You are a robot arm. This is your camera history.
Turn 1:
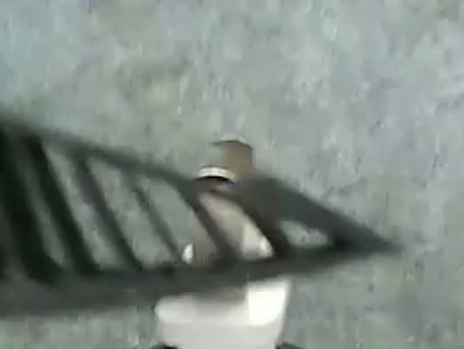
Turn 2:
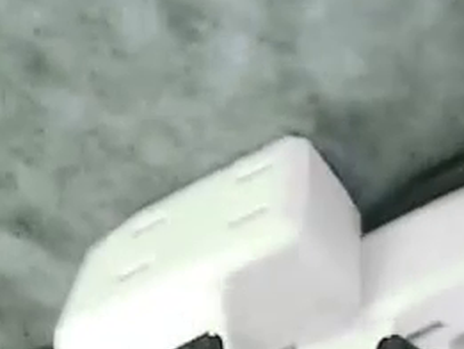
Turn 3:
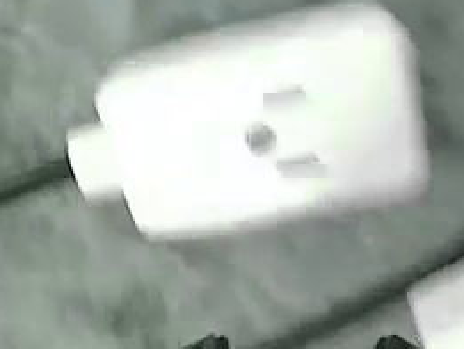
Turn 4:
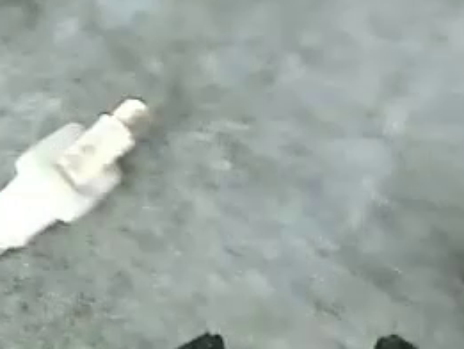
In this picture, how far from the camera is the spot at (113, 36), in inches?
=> 6.2in.
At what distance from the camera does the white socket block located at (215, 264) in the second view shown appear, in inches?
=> 5.1in.
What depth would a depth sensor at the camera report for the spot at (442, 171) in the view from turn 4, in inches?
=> 6.4in.
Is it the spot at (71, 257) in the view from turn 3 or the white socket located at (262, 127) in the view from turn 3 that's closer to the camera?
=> The white socket located at (262, 127) in the view from turn 3.
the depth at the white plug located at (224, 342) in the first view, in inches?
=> 4.3in.
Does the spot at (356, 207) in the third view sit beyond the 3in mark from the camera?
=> Yes.
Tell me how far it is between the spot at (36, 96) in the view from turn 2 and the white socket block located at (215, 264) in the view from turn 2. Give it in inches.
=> 1.8in.
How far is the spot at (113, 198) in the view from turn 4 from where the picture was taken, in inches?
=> 6.6in.
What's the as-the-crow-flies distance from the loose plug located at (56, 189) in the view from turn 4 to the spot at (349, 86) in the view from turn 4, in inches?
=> 2.4in.
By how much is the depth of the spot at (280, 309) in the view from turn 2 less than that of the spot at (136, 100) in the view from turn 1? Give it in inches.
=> 7.1in.
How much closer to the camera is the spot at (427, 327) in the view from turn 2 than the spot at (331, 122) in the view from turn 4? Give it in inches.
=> 1.2in.
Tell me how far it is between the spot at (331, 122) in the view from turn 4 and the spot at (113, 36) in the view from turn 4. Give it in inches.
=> 1.8in.
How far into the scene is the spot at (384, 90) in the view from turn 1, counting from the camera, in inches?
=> 12.9in.
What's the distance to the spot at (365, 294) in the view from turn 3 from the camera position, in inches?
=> 6.8in.
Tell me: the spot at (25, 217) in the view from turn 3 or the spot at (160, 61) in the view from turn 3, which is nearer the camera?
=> The spot at (160, 61) in the view from turn 3.
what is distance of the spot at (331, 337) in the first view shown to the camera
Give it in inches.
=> 12.0in.
